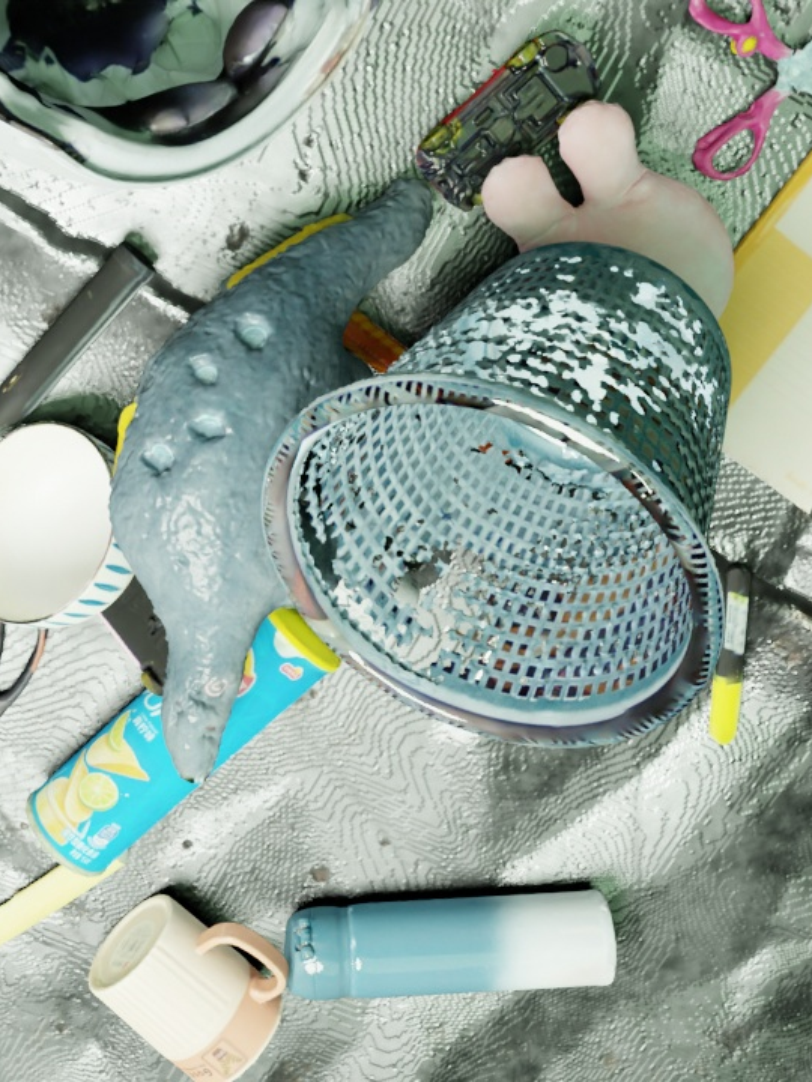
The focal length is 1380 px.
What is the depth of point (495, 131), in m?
0.73
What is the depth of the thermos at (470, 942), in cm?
93.5
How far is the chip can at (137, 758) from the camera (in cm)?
85.3
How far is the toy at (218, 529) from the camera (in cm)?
73.6
